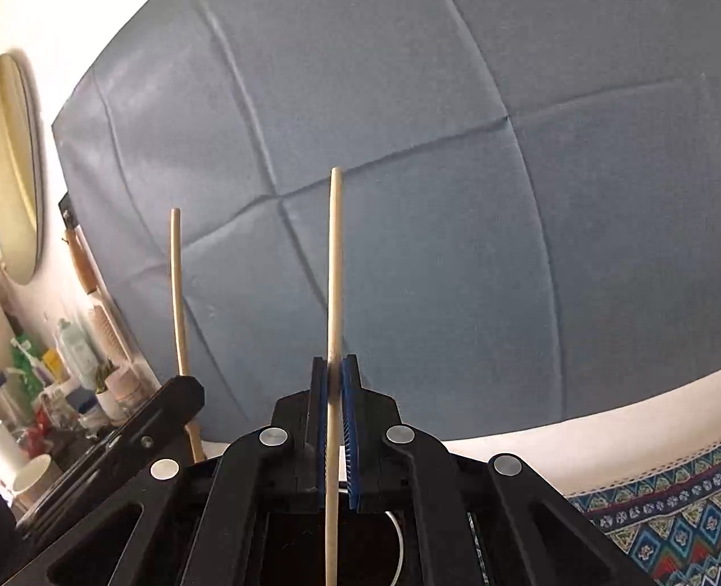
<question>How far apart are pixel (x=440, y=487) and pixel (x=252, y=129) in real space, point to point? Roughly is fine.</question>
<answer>315 millimeters</answer>
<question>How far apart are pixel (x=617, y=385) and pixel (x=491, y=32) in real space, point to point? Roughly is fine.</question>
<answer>344 millimeters</answer>
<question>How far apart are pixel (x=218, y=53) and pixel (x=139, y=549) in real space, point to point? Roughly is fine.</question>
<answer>368 millimeters</answer>
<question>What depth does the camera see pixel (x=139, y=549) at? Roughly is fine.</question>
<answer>41 millimeters</answer>
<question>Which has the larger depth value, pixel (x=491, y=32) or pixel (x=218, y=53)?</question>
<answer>pixel (x=218, y=53)</answer>
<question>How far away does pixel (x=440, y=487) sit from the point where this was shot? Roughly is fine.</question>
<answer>63 millimeters</answer>
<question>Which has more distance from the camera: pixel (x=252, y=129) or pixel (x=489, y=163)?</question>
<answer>pixel (x=252, y=129)</answer>
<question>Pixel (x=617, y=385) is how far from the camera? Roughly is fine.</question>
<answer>282 millimeters</answer>
